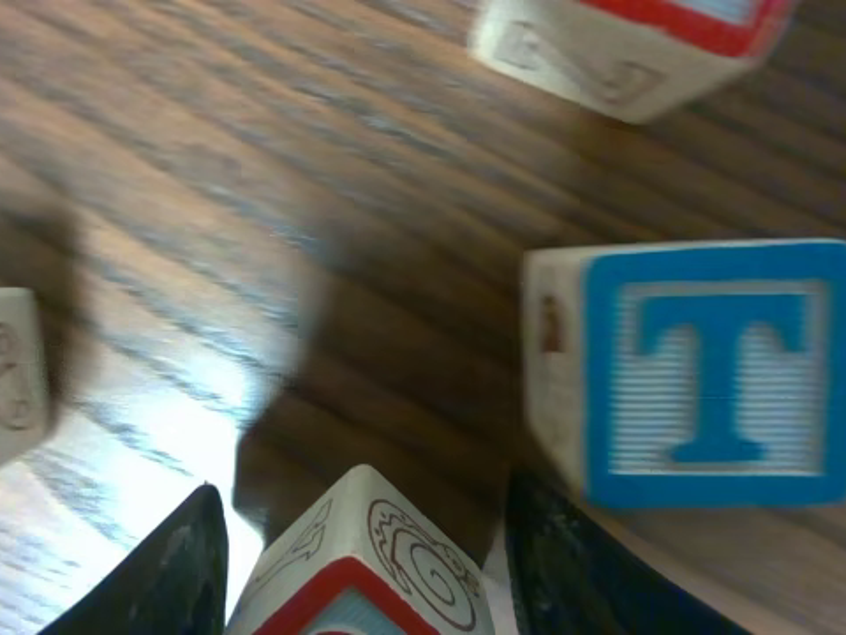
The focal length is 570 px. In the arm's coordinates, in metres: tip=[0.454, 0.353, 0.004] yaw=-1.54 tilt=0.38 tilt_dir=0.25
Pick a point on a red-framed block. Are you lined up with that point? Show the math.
Red-framed block: pixel (355, 568)
Going straight down, the gripper lands at: (347, 524)
Gap right in the picture ≈ 0.003 m
Gap up in the picture ≈ 0.005 m, ignoring height (the point only appears below the landing spot because of the viewpoint)
Picture right, in the arm's axes = (cos(yaw), sin(yaw)) = (cos(-1.54), sin(-1.54)) = (0.031, -1.000)
Picture up, in the arm's axes = (-sin(yaw), cos(yaw)) = (1.000, 0.031)
Move = gap right × picture right + gap up × picture up = 0.003 × (0.031, -1.000) + 0.005 × (1.000, 0.031) = (0.005, -0.003) m
Target = tip + move = (0.454, 0.353) + (0.005, -0.003) = (0.459, 0.350) m
Distance to move = √(0.005² + (-0.003)²) = 0.006 m
Lined up (within 0.02 m)? 0.006 < 0.02, so yes
